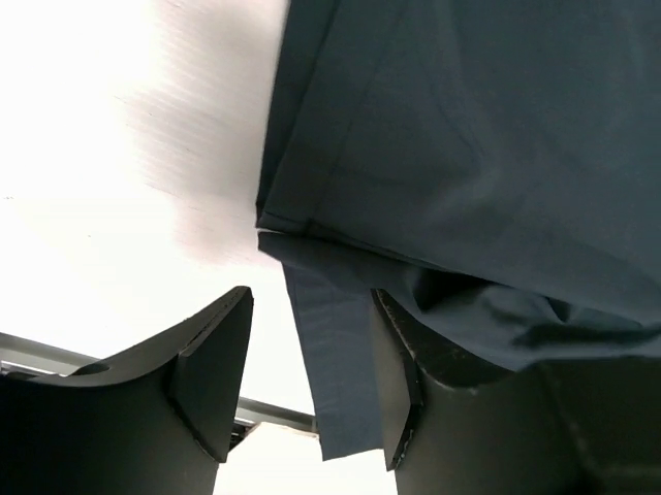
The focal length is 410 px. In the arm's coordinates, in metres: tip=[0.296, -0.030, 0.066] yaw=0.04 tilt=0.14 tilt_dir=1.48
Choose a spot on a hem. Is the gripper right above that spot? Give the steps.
Hem: at (336, 413)
Spot straight below the gripper: (310, 207)
Gap right in the picture ≈ 0.015 m
Gap up in the picture ≈ -0.198 m
Picture right, in the arm's axes = (cos(yaw), sin(yaw)) = (cos(0.04), sin(0.04)) = (0.999, 0.040)
Picture up, in the arm's axes = (-sin(yaw), cos(yaw)) = (-0.040, 0.999)
Move = gap right × picture right + gap up × picture up = 0.015 × (0.999, 0.040) + (-0.198) × (-0.040, 0.999) = (0.023, -0.197) m
New position = tip + move = (0.296, -0.030) + (0.023, -0.197) = (0.319, -0.227) m
Distance to move = √(0.023² + (-0.197)²) = 0.198 m
Lined up (within 0.02 m)? 0.198 ≥ 0.02, so no
